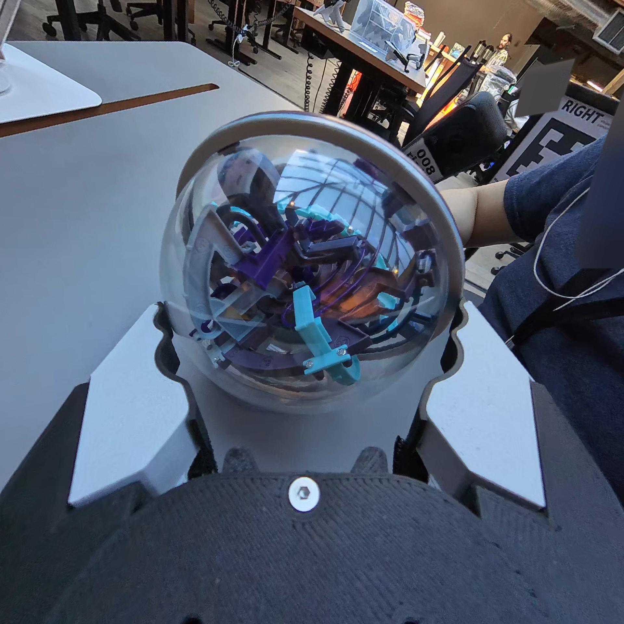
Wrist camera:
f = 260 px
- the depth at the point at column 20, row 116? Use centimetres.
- ~28.4 centimetres.
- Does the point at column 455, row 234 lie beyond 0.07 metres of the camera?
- Yes.
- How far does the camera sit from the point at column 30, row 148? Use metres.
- ~0.269 metres.
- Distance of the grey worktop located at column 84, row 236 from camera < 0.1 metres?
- No.
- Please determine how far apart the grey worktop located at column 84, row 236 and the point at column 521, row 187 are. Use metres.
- ~0.528 metres.
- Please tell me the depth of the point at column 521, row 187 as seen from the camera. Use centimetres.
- ~37.0 centimetres.
